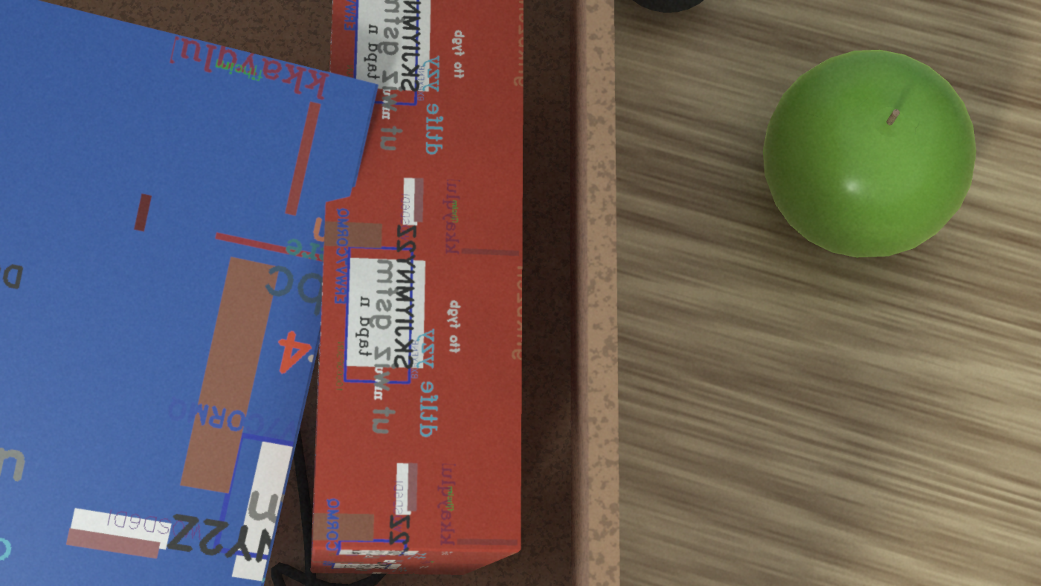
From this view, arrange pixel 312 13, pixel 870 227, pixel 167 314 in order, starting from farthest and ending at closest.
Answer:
pixel 312 13 → pixel 870 227 → pixel 167 314

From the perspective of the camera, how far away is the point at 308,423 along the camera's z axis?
0.599 meters

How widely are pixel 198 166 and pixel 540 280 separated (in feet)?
0.666

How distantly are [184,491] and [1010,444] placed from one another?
332 mm

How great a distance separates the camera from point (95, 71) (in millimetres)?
429

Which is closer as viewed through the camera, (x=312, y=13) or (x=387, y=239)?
(x=387, y=239)

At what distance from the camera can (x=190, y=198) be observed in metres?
0.441

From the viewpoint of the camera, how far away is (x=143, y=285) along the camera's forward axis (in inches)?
17.37

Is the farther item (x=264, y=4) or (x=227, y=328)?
(x=264, y=4)

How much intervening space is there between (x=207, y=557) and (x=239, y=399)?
51 mm

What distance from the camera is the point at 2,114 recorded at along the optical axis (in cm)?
42.5

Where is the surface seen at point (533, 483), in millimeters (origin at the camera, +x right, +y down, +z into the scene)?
(5, 76, 592)

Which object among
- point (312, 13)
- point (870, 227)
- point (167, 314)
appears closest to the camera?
point (167, 314)

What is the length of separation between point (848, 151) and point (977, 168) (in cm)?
10.2

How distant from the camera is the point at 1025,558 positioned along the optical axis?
0.586 metres

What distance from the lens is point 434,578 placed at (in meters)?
0.584

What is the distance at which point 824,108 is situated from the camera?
557 millimetres

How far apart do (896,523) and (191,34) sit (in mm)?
358

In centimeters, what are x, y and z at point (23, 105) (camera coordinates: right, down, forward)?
(-14.3, -5.4, 42.6)

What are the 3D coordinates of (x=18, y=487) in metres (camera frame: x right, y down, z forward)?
(-0.149, 0.058, 0.442)

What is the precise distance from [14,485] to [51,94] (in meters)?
0.116

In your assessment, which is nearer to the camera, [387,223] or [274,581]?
[387,223]

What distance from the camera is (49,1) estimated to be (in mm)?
643
